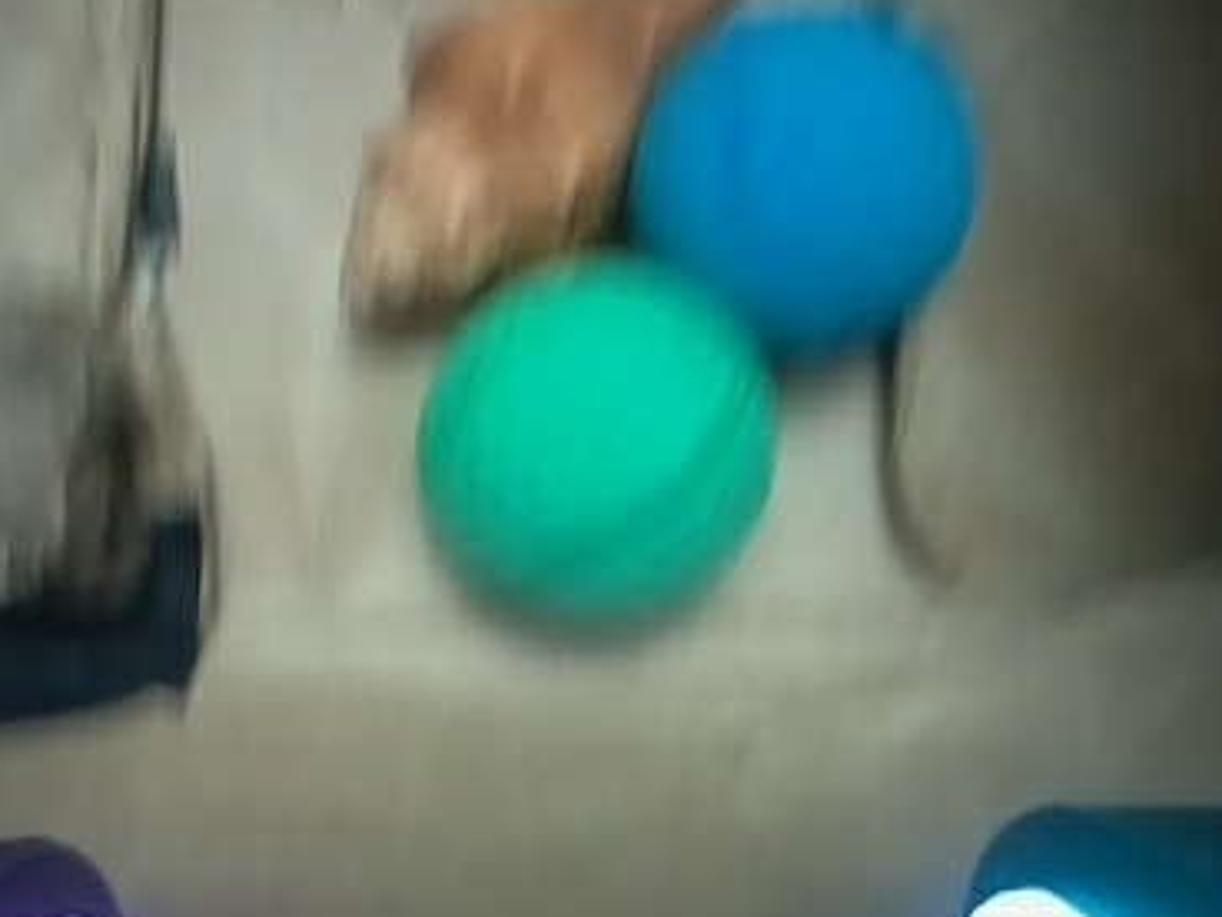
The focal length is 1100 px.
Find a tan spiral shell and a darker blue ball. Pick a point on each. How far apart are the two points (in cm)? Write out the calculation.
Tan spiral shell: pixel (526, 114), depth: about 11.9 cm
Darker blue ball: pixel (805, 167), depth: about 11.5 cm
Offset across the image: about 3.0 cm
Depth offset = 11.9 - 11.5 = 0.4 cm
Distance = sqrt(offset across the image^2 + depth offset^2) = sqrt(3.0^2 + 0.4^2) = 3.0 cm
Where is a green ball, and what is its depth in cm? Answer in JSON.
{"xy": [592, 446], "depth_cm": 11.0}
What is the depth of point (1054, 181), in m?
0.147
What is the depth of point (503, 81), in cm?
11.9
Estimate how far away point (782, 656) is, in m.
0.140
